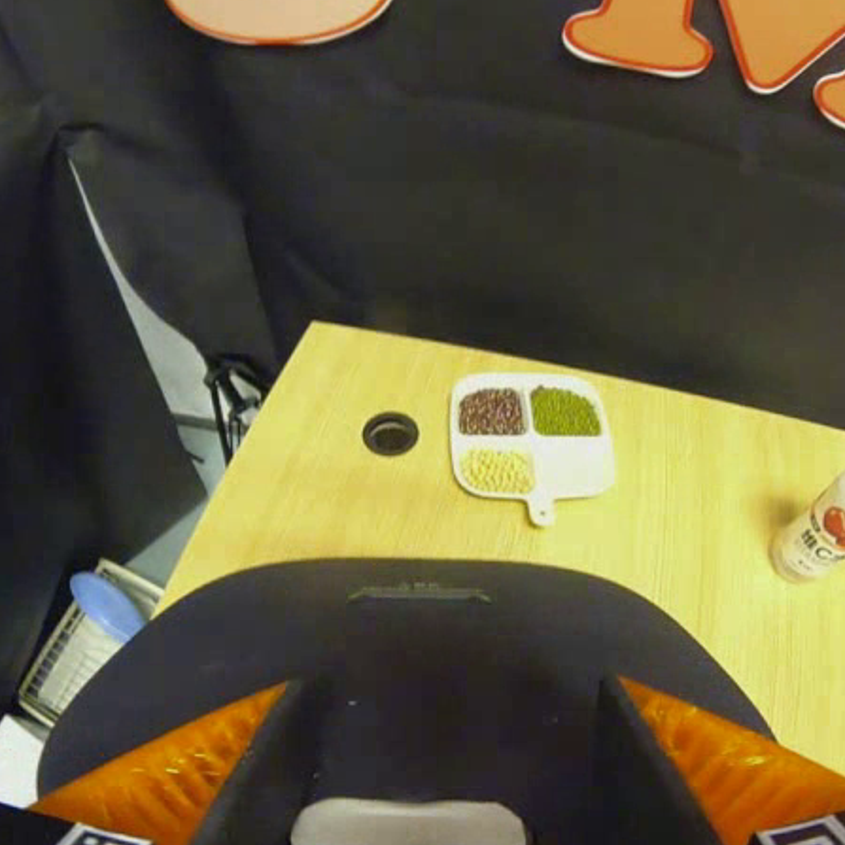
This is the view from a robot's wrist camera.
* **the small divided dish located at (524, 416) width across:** 16 cm
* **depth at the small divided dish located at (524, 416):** 62 cm
